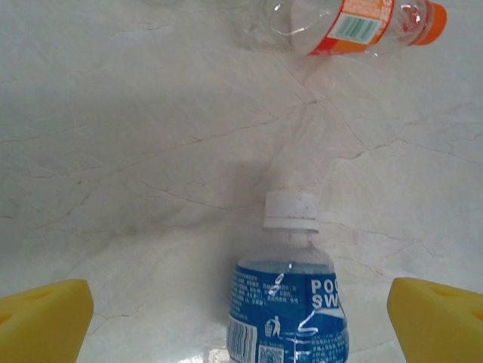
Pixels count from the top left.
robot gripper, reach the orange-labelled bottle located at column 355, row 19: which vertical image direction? up
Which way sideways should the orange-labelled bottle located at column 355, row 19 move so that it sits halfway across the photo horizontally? left
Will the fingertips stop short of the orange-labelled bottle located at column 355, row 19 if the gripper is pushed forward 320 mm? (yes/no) No
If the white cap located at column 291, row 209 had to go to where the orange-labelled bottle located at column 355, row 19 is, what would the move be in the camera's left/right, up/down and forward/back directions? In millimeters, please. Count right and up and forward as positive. (42, 114, 18)
